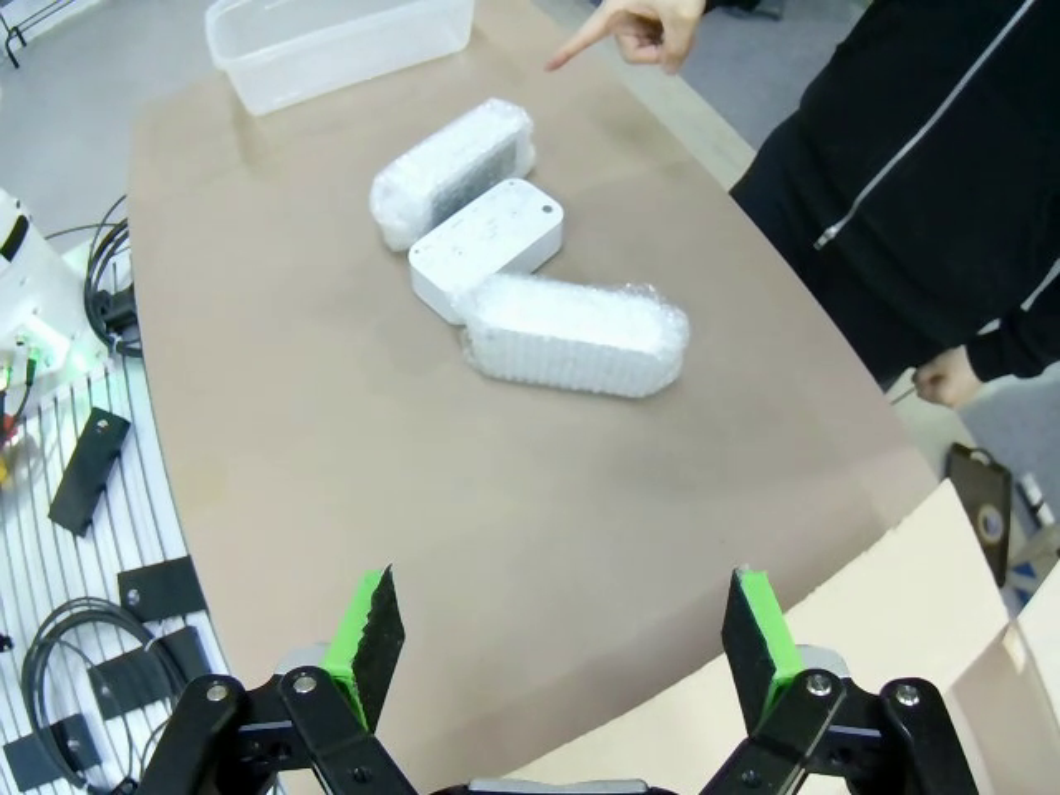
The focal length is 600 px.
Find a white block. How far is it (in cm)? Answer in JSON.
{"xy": [509, 231], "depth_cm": 48.6}
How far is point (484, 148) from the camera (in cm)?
48.8
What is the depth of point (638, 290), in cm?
50.3
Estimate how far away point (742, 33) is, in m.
2.190
